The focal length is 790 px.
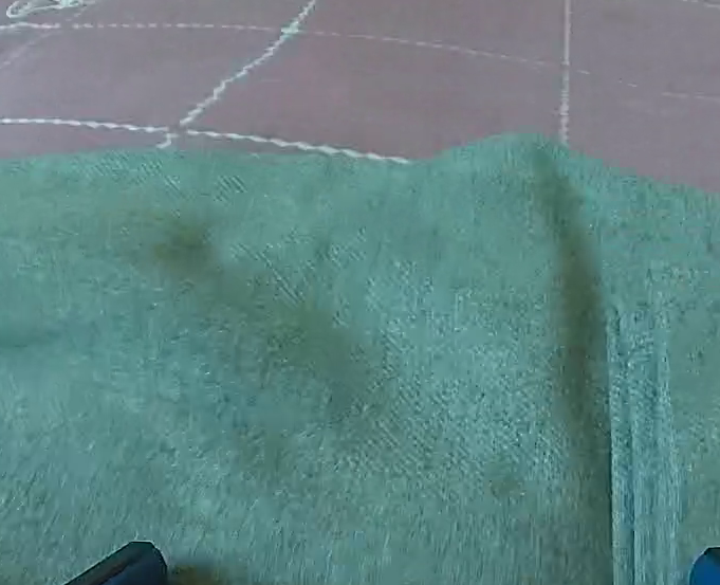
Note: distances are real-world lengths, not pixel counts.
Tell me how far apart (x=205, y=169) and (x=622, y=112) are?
0.676 ft

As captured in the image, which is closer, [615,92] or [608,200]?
[608,200]

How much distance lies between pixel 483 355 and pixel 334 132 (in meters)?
0.149

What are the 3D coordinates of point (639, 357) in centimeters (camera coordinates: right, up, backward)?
(7.0, -1.6, -19.2)

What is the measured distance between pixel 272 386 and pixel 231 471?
24 millimetres

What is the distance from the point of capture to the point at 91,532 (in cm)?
14.8

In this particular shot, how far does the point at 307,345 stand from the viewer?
18.9 centimetres

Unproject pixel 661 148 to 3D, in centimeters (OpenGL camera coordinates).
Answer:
(12.8, 6.4, -32.3)

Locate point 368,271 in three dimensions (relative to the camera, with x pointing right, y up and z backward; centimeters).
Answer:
(0.2, 0.6, -20.9)

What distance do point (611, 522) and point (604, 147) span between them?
204 mm

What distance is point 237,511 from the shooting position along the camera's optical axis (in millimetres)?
154

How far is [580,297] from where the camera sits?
0.677 ft

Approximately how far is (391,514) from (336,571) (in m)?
0.018

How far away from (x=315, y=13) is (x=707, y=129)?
0.729ft

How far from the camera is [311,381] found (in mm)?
182

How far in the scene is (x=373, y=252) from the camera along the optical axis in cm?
21.5

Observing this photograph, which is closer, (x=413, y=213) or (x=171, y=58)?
(x=413, y=213)

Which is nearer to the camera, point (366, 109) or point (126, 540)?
point (126, 540)

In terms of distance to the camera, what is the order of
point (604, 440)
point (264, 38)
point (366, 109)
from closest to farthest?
point (604, 440)
point (366, 109)
point (264, 38)

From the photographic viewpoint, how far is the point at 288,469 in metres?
0.163

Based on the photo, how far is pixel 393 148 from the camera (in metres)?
0.300

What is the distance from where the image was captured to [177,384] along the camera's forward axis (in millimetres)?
176

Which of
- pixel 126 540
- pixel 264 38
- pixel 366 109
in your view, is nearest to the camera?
pixel 126 540
